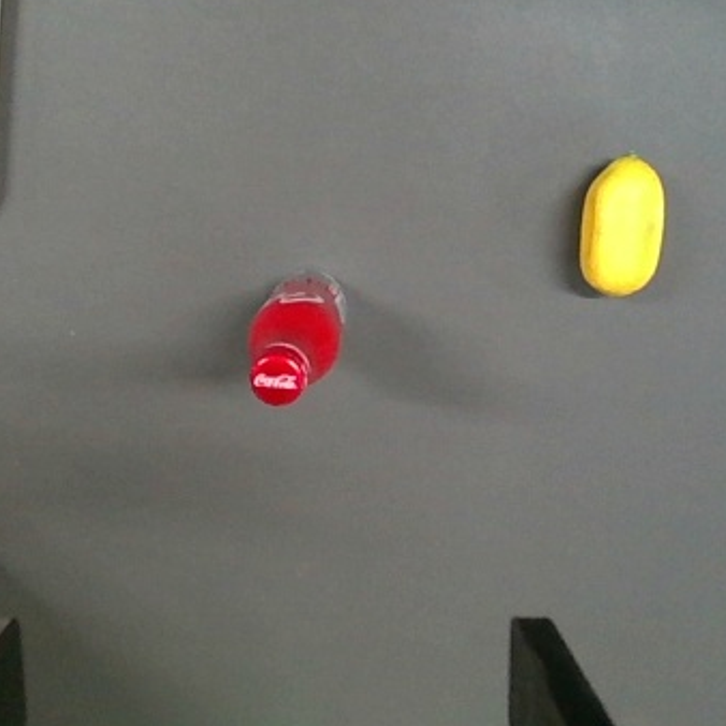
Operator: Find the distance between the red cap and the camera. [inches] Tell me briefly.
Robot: Roughly 15.7 inches from the viewpoint.
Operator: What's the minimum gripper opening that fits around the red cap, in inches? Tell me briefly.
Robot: 1.1 inches or so.
